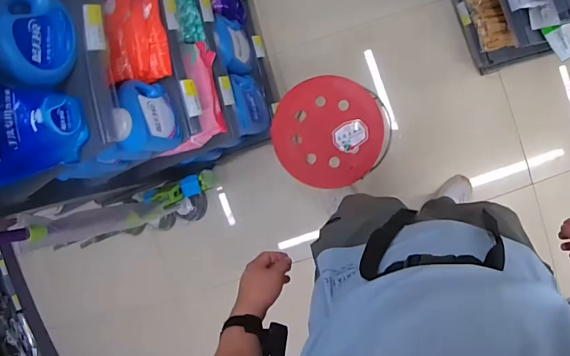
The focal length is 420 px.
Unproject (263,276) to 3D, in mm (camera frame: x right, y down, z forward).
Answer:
(-39, 159, 677)

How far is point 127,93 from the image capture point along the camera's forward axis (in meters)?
0.754

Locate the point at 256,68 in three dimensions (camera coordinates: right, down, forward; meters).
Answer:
(-0.110, -0.373, 1.425)

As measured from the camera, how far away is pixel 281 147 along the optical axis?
116.0 centimetres

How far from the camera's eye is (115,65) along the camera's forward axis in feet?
2.611

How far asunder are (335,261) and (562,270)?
131.1cm

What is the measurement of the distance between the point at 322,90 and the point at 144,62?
0.508 metres

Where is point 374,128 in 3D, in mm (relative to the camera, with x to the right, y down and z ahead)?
(244, -137, 1128)

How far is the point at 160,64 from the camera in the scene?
2.782ft

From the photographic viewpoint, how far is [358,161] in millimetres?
1149

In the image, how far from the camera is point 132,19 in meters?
0.831

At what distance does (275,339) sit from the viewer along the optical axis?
2.040 feet

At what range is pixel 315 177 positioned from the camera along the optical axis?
1.177m

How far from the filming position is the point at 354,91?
112.6 cm

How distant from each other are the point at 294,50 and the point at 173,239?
1.075 meters
